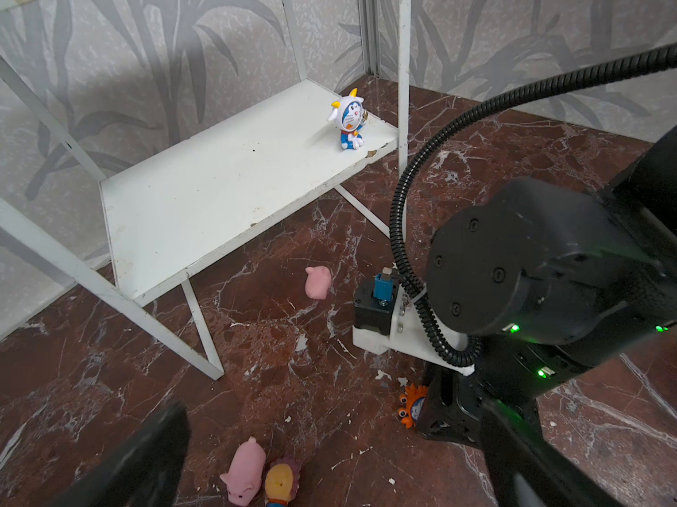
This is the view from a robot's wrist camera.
If the pink pig and the white-and-blue figurine at column 350, row 119 swapped places, which way would the pink pig have to move across the image, left or right?
right
Picture this frame reflected across its horizontal center line. On which side of the white-and-blue figurine at column 350, row 119, left or right, does the pink pig land?
left
Coming at the lion-maned figurine at column 280, row 483 from the side opposite the gripper: is that from the left or right in the image?
left
